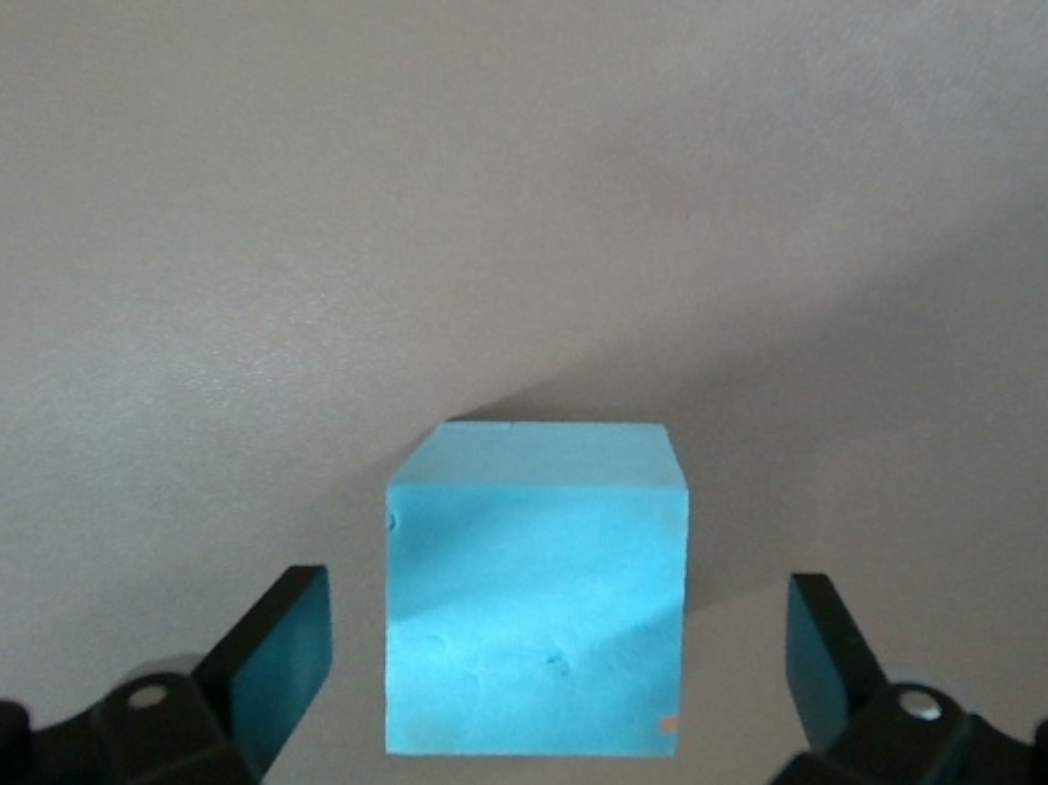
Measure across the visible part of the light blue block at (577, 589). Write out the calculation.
Actual size ≈ 6.0 cm
Edges: (389, 587), (684, 591)
Apparent size = √((684 − 389)² + (591 − 587)²) = 295 px
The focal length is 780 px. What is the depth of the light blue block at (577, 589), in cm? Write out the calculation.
Depth = focal length × actual size ÷ apparent size = 780 × 6.0 ÷ 295 = 15.9 cm
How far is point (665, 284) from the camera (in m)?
0.21
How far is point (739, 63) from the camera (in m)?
0.20
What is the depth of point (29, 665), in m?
0.22
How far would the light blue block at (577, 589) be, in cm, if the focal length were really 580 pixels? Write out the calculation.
Depth = focal length × actual size ÷ apparent size = 580 × 6.0 ÷ 295 = 11.8 cm
